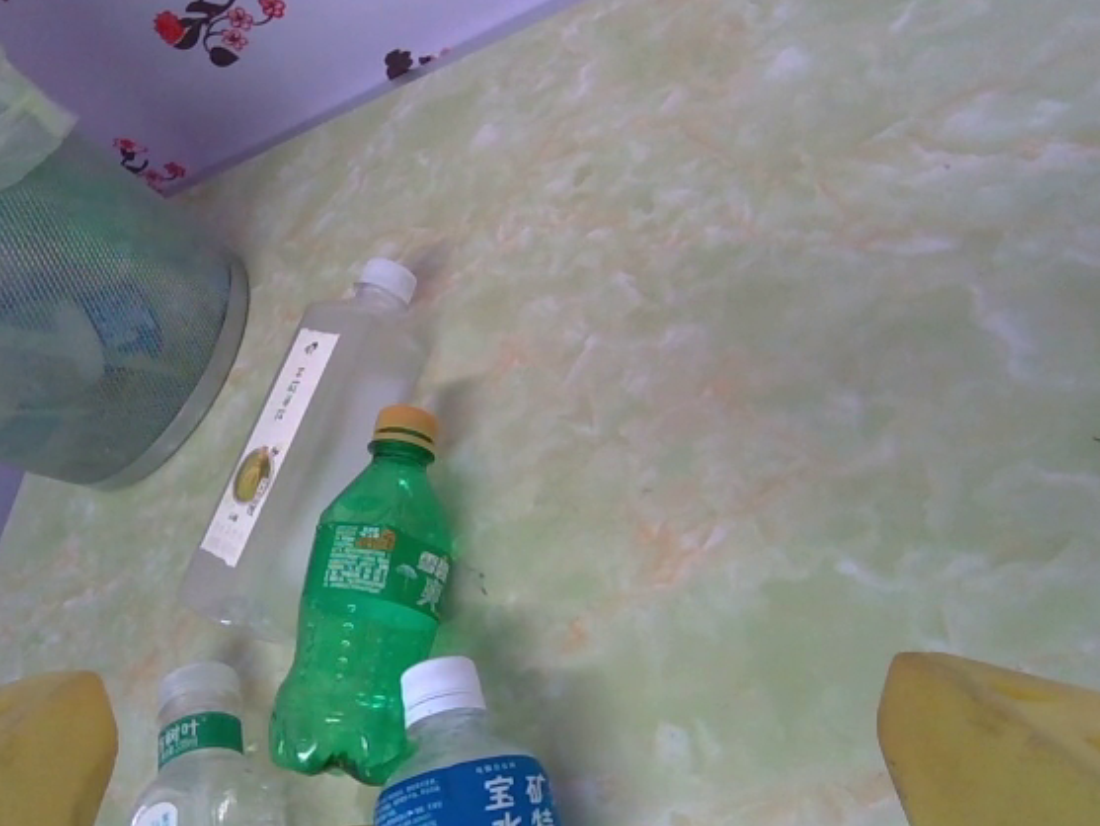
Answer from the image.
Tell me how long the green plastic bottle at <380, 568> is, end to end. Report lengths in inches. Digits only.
6.1
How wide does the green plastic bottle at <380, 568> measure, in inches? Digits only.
2.3
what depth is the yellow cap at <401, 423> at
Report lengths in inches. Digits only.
14.2
